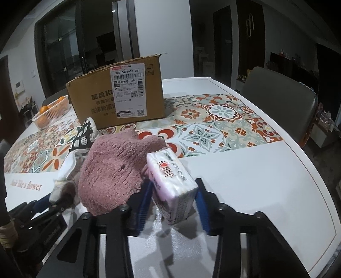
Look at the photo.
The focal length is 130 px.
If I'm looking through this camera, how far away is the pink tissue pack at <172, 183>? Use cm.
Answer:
It's about 10 cm away.
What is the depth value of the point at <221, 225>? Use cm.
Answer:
Somewhere near 6 cm.
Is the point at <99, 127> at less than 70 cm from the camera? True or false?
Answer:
True
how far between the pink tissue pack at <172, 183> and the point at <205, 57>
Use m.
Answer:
Approximately 3.82 m.
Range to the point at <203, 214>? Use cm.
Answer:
Its depth is about 8 cm.
